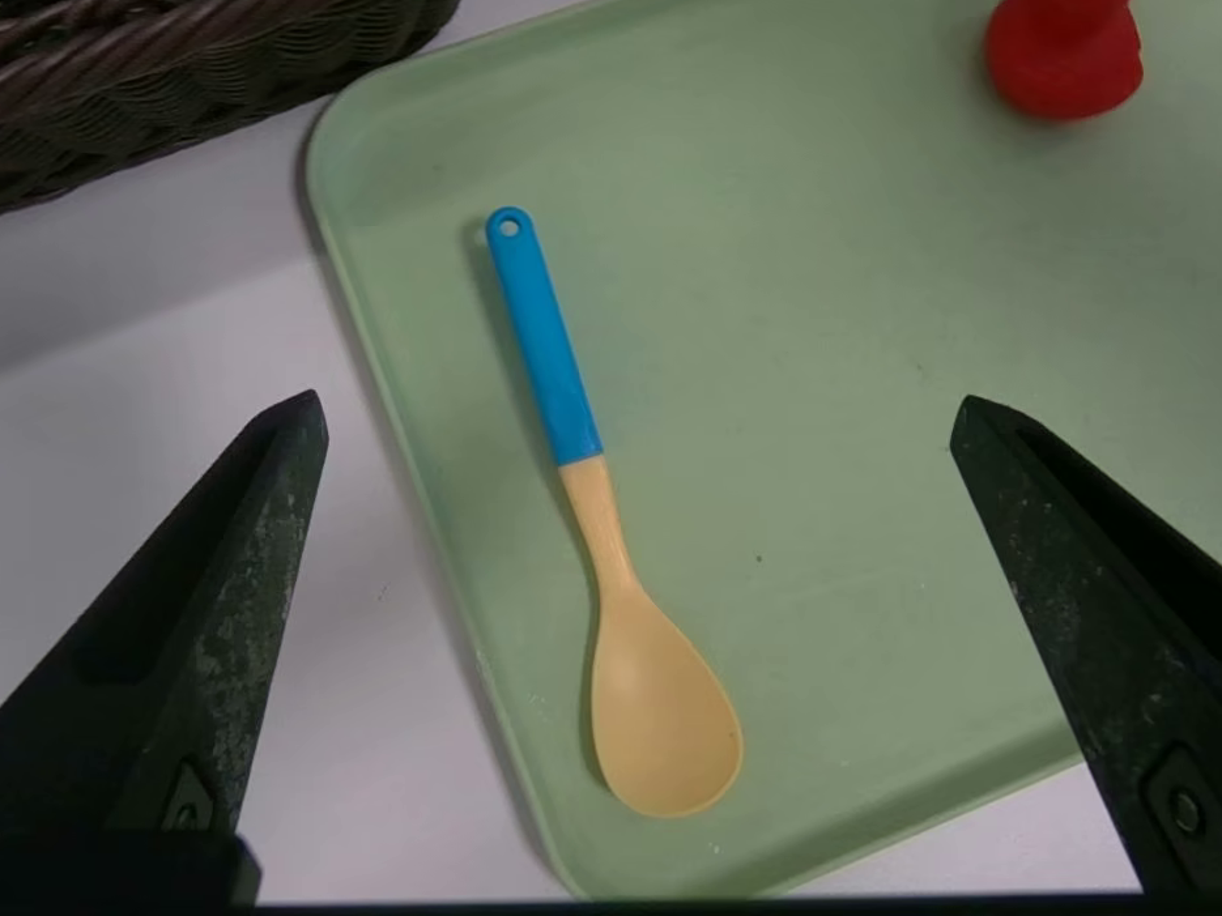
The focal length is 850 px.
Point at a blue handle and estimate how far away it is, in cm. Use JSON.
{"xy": [518, 258], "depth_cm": 24.6}
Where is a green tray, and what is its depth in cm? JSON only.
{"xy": [848, 251], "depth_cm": 27.1}
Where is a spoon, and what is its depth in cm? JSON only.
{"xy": [663, 715], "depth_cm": 24.2}
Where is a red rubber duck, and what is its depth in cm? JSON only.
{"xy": [1064, 45], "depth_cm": 25.6}
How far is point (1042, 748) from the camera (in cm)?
25.0
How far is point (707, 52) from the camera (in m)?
0.279
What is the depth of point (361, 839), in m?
0.244
